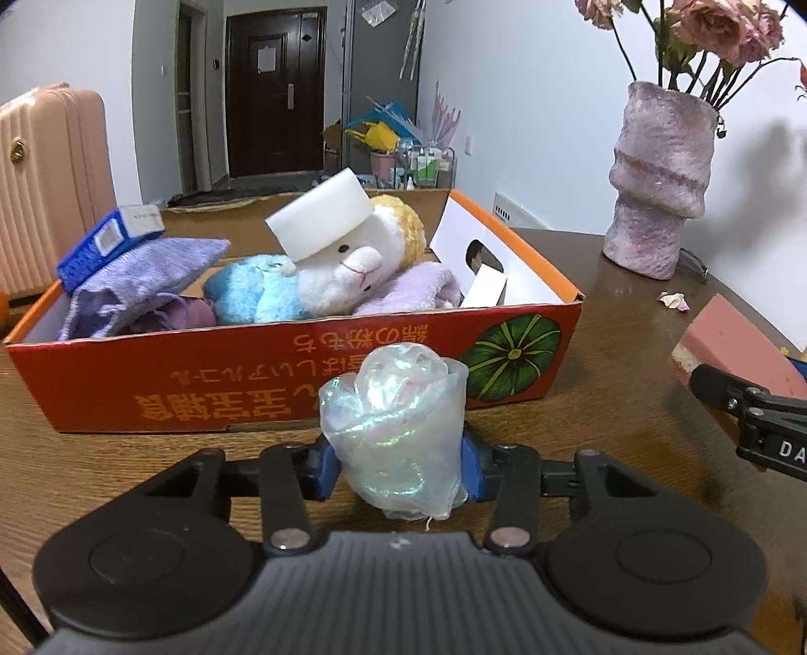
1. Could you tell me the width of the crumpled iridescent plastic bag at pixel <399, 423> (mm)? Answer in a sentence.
The crumpled iridescent plastic bag at pixel <399, 423> has a width of 48 millimetres.
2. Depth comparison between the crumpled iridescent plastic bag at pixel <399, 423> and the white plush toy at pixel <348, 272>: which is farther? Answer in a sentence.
In terms of distance to the camera, between the crumpled iridescent plastic bag at pixel <399, 423> and the white plush toy at pixel <348, 272> the larger belongs to the white plush toy.
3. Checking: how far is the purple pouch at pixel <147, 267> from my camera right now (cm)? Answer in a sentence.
In camera coordinates, the purple pouch at pixel <147, 267> has a depth of 16.9 centimetres.
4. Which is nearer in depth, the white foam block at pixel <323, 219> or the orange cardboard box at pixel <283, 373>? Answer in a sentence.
Out of the white foam block at pixel <323, 219> and the orange cardboard box at pixel <283, 373>, closest to the camera is the orange cardboard box.
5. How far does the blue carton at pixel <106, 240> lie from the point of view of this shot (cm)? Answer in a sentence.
The distance between the lens and the blue carton at pixel <106, 240> is 17.5 centimetres.
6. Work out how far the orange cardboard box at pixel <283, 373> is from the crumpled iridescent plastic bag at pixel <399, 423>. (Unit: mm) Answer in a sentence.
The straight-line distance between the orange cardboard box at pixel <283, 373> and the crumpled iridescent plastic bag at pixel <399, 423> is 74 millimetres.
